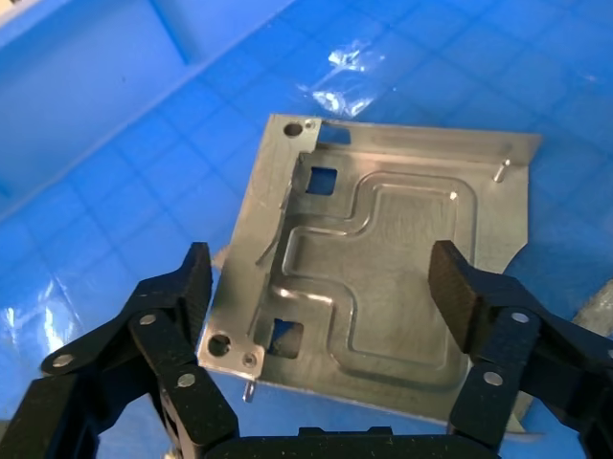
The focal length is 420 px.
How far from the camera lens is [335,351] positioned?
169 mm

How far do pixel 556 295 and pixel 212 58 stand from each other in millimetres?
241

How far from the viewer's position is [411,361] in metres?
0.164

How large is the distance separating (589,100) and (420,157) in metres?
0.091

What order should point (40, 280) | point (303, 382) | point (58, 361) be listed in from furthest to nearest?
point (40, 280)
point (303, 382)
point (58, 361)

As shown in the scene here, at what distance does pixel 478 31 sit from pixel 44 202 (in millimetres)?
281

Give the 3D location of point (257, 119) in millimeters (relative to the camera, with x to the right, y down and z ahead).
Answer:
(-30, -66, 248)

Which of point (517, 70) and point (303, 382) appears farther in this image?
point (517, 70)

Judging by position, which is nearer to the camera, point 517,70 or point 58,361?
point 58,361

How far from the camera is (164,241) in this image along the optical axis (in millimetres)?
222

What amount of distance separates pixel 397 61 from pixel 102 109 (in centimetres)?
18.1

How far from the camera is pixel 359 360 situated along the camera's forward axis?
0.544 ft

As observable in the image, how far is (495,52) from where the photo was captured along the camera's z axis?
236mm

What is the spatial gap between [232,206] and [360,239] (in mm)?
74

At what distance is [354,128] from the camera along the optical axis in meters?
0.208

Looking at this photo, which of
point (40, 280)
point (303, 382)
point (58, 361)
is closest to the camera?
point (58, 361)

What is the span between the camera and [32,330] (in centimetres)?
21.4

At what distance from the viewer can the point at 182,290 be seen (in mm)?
127

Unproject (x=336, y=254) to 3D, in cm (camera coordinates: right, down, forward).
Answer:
(1.3, 1.2, 18.9)

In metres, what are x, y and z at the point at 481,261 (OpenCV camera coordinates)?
(0.075, 0.014, 0.181)

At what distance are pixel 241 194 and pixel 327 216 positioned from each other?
2.15 inches

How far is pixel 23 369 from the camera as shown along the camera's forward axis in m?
0.205
